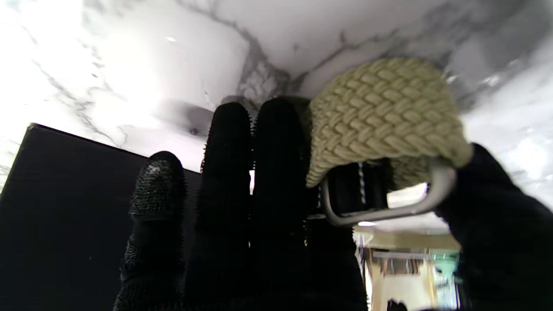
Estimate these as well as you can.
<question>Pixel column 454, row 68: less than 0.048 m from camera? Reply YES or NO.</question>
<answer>NO.</answer>
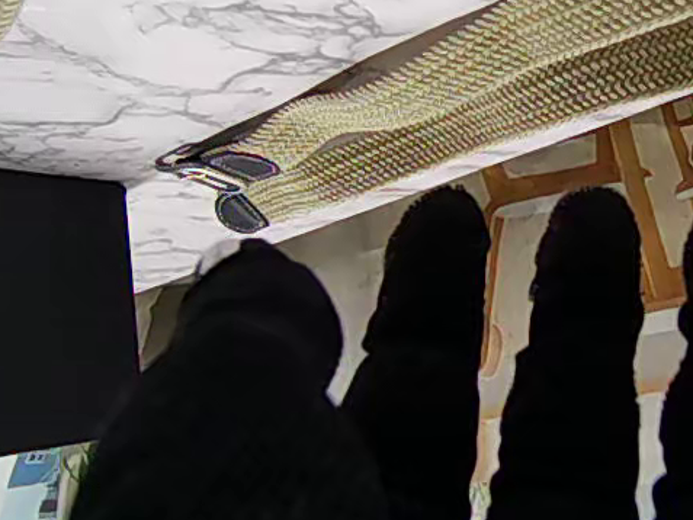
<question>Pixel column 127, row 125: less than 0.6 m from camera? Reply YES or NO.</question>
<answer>YES.</answer>
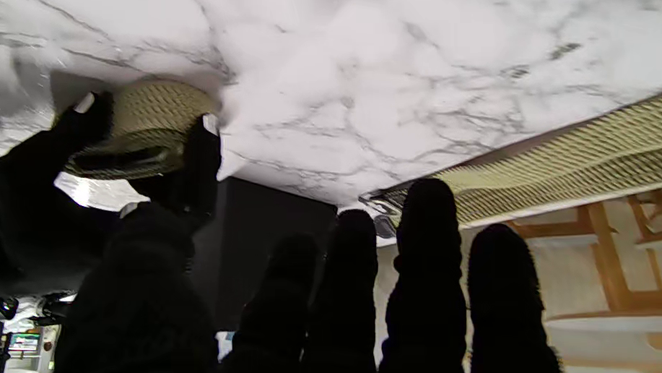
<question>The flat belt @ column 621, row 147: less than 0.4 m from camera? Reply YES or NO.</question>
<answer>YES.</answer>
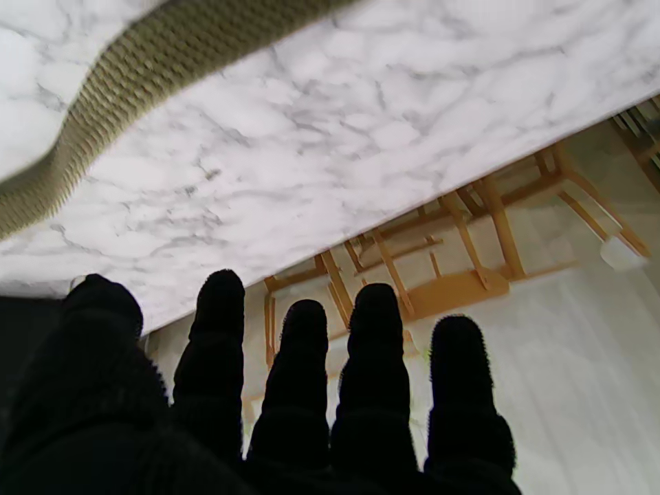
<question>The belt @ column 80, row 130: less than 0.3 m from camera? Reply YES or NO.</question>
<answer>YES.</answer>
